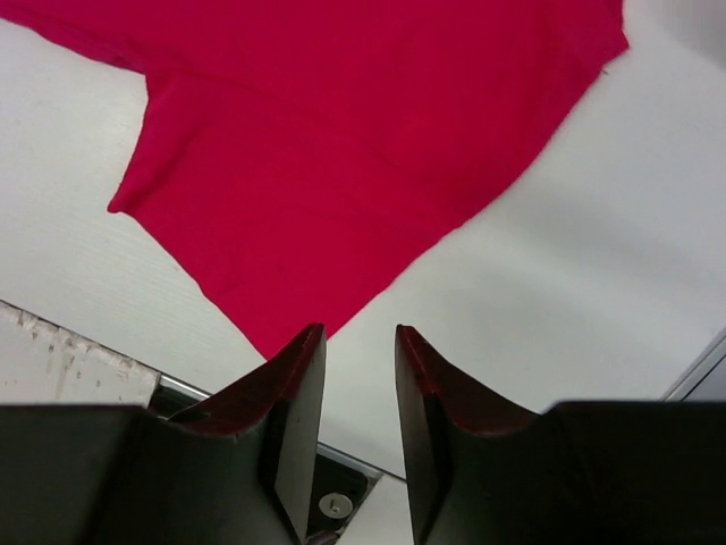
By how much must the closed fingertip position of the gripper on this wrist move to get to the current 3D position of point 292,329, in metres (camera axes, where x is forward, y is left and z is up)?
(0.188, 0.050, -0.024)

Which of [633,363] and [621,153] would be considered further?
[633,363]

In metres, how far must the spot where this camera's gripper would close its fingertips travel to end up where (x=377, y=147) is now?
0.167

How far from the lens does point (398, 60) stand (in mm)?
264

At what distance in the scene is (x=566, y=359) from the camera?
0.328 m

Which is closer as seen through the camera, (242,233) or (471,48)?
(471,48)

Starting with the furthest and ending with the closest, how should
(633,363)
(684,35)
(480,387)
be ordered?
(633,363)
(684,35)
(480,387)

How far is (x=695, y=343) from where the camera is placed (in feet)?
1.035

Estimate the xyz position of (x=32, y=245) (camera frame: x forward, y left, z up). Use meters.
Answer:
(0.332, 0.245, 0.019)

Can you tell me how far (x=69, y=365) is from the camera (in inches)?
14.39

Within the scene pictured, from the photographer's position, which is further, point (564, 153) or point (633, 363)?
point (633, 363)

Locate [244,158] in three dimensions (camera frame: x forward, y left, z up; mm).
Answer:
(293, 75, 74)

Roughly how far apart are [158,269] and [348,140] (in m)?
0.171

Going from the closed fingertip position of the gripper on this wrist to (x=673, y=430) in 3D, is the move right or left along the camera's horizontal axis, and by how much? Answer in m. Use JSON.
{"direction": "right", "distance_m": 0.022}

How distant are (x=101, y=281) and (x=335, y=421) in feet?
0.699

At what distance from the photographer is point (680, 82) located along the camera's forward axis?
25.9 centimetres

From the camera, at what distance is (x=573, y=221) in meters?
0.293

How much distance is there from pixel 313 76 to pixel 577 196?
0.184 m

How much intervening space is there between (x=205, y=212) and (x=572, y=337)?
0.903 ft

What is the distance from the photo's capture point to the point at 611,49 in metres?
0.251

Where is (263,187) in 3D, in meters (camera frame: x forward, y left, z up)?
(0.299, 0.064, 0.055)

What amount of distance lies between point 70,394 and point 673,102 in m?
0.492

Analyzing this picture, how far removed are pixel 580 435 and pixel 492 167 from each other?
27.0 centimetres

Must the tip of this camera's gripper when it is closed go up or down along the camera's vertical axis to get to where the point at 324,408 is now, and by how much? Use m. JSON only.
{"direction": "down", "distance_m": 0.091}

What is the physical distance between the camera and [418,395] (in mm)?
87

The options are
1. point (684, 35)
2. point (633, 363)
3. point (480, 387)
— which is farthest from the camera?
point (633, 363)

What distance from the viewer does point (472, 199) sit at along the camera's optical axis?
0.290 m
